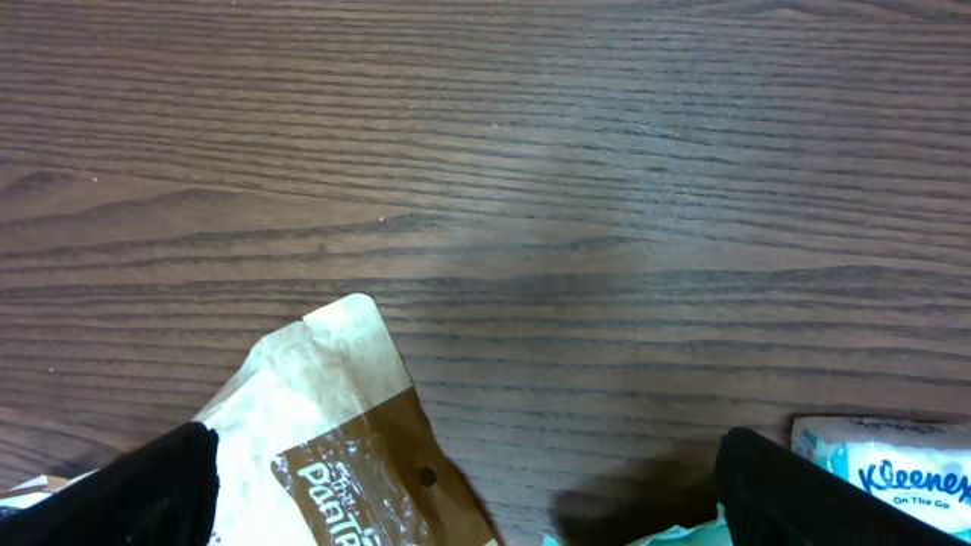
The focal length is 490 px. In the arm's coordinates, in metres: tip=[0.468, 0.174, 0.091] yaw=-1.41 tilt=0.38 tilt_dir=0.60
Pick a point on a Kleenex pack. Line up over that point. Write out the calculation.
Kleenex pack: pixel (898, 457)
Going straight down, the gripper lands at: (523, 341)
Error right in the image ≈ 0.114 m
Error up in the image ≈ -0.023 m
Image right, in the arm's axes = (cos(yaw), sin(yaw)) = (cos(-1.41), sin(-1.41)) = (0.160, -0.987)
Image up, in the arm's axes = (-sin(yaw), cos(yaw)) = (0.987, 0.160)
Move = error right · image right + error up · image up = 0.114 · (0.160, -0.987) + (-0.023) · (0.987, 0.160) = (-0.004, -0.116) m
New position = tip + move = (0.468, 0.174) + (-0.004, -0.116) = (0.464, 0.058) m
Length of the move = √((-0.004)² + (-0.116)²) = 0.116 m
Lined up before the move (within 0.02 m)? 0.116 ≥ 0.02, so no
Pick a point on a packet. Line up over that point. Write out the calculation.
Packet: pixel (339, 476)
Going straight down, the gripper lands at: (523, 341)
Error right in the image ≈ -0.067 m
Error up in the image ≈ -0.050 m
Image right, in the arm's axes = (cos(yaw), sin(yaw)) = (cos(-1.41), sin(-1.41)) = (0.160, -0.987)
Image up, in the arm's axes = (-sin(yaw), cos(yaw)) = (0.987, 0.160)
Move = error right · image right + error up · image up = -0.067 · (0.160, -0.987) + (-0.050) · (0.987, 0.160) = (-0.060, 0.058) m
New position = tip + move = (0.468, 0.174) + (-0.060, 0.058) = (0.408, 0.232) m
Length of the move = √((-0.060)² + 0.058²) = 0.083 m
Lined up before the move (within 0.02 m)? 0.083 ≥ 0.02, so no
